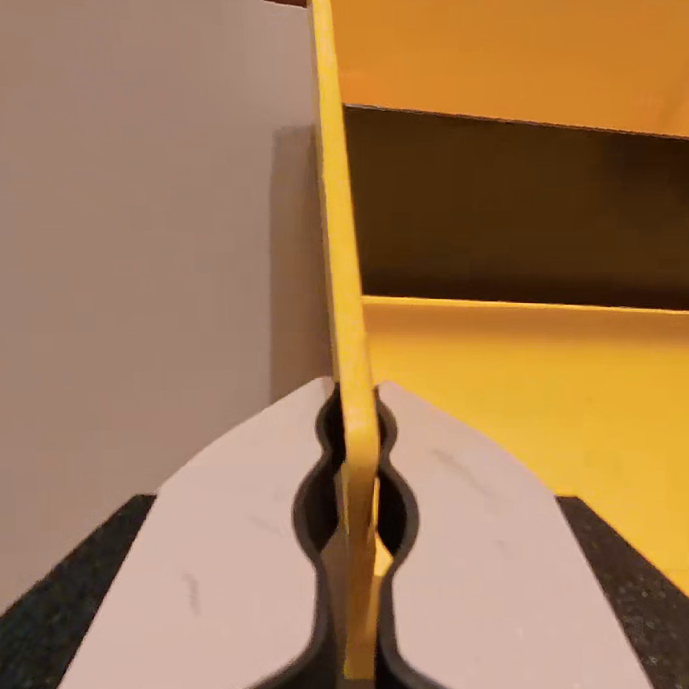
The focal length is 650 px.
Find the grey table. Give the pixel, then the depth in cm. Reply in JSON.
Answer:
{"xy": [8, 338], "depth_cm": 23.4}

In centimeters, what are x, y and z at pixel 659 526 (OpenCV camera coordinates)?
(10.5, 6.2, 20.5)

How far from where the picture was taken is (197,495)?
0.092m

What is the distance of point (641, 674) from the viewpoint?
0.208 ft

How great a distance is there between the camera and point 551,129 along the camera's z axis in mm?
213

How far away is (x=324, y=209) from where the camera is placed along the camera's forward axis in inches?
6.54

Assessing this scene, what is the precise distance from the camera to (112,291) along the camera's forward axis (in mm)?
255

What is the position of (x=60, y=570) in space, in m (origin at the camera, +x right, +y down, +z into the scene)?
(-0.036, 0.029, 0.079)

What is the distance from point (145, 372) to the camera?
0.230 meters

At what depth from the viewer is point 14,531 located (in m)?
0.185

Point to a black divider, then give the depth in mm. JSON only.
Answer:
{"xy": [591, 215], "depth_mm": 239}

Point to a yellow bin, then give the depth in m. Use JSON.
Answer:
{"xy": [508, 4], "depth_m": 0.321}

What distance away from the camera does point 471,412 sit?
0.747 feet
